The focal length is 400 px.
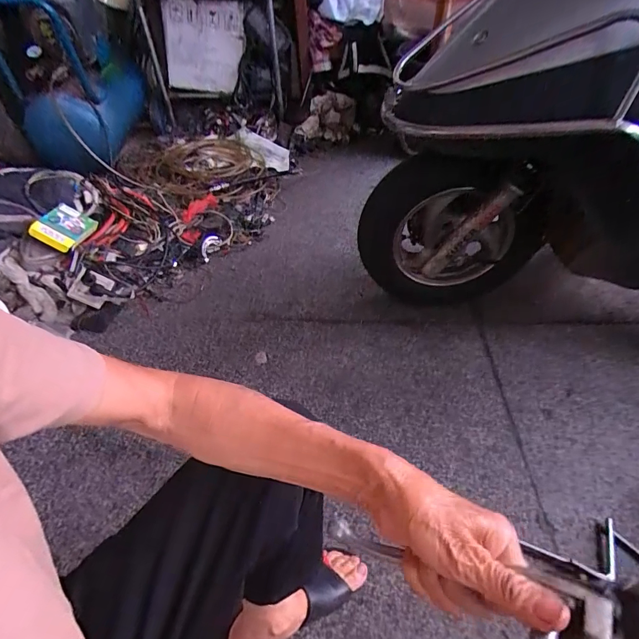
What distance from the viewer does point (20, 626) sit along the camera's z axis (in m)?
0.228

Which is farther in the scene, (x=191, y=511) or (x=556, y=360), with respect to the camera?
(x=556, y=360)

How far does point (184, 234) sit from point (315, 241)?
1.392ft

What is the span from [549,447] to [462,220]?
20.16 inches

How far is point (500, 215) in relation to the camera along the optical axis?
88.4 cm

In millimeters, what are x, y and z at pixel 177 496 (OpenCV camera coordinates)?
(-135, 169, 379)

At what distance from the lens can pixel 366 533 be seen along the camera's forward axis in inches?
27.92

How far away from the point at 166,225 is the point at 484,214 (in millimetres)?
964

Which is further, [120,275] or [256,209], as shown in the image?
[256,209]

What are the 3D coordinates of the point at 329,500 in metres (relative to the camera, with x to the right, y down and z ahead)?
(0.019, 0.338, 0.742)

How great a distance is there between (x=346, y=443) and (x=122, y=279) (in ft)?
3.390

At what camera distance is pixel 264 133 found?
6.002 ft

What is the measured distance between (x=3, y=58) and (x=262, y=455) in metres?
1.705

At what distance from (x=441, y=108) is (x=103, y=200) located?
3.605 feet

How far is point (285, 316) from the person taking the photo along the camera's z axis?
1.090 metres

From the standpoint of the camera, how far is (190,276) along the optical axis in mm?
1199

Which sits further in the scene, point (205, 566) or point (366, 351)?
point (366, 351)

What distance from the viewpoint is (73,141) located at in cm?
133.5

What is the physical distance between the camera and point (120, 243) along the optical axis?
120.3cm

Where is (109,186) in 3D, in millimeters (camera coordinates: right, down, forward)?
(-714, -450, 1353)

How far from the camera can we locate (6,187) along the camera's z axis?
3.954 ft

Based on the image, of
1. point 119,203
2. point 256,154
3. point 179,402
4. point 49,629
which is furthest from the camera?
point 256,154

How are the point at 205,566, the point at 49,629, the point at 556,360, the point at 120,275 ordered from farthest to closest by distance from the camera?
the point at 120,275
the point at 556,360
the point at 205,566
the point at 49,629
